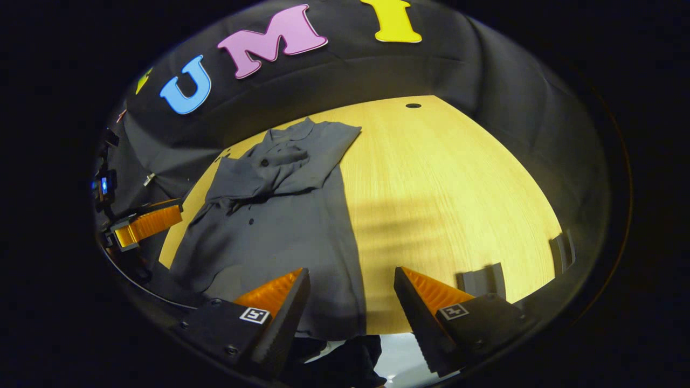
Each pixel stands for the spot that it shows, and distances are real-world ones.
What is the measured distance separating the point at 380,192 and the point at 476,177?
177mm

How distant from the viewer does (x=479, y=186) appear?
22.3 cm

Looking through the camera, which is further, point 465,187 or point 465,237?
point 465,187

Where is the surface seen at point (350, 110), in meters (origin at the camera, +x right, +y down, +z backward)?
(0.017, -0.373, -0.571)

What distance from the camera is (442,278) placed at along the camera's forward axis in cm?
16.2

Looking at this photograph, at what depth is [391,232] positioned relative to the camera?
22.7 cm

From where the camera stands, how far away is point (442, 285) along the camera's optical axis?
0.095 m

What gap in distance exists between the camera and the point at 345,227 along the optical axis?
25.0 cm

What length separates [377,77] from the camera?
47.3cm

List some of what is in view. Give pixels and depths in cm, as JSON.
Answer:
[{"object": "table", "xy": [457, 178], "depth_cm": 24.9}]

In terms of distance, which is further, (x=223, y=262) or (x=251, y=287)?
(x=223, y=262)

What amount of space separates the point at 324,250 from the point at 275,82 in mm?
652

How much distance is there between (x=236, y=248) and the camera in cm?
27.1

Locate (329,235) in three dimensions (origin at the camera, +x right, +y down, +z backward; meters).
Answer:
(-0.025, 0.061, -0.244)

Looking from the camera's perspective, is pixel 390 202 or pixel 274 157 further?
pixel 274 157

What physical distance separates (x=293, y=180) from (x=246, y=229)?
14.6 centimetres

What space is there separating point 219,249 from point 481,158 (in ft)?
1.887

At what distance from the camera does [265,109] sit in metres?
0.573
